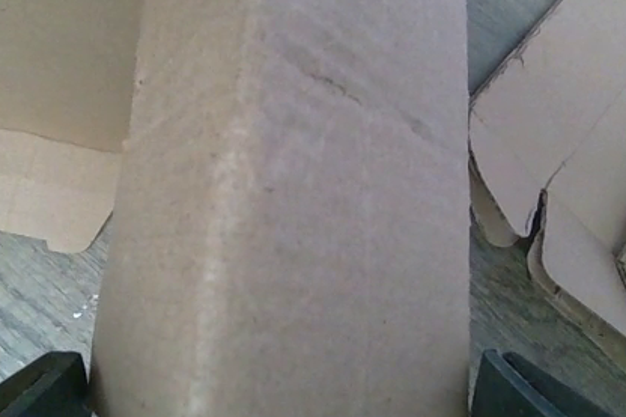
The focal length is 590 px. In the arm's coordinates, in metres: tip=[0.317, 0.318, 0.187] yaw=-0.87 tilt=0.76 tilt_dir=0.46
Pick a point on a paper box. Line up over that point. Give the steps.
Paper box: at (280, 362)
Going straight down, the gripper lands at: (282, 386)
Error right in the image ≈ -0.008 m
Error up in the image ≈ 0.004 m
Image right, in the arm's axes = (cos(yaw), sin(yaw)) = (cos(-0.87), sin(-0.87)) = (0.645, -0.764)
Image up, in the arm's axes = (-sin(yaw), cos(yaw)) = (0.764, 0.645)
Move = error right × image right + error up × image up = -0.008 × (0.645, -0.764) + 0.004 × (0.764, 0.645) = (-0.002, 0.009) m
New position = tip + move = (0.317, 0.318) + (-0.002, 0.009) = (0.315, 0.327) m
Length of the move = √((-0.002)² + 0.009²) = 0.009 m
Lined up to begin with (within 0.02 m)? 0.009 < 0.02, so yes
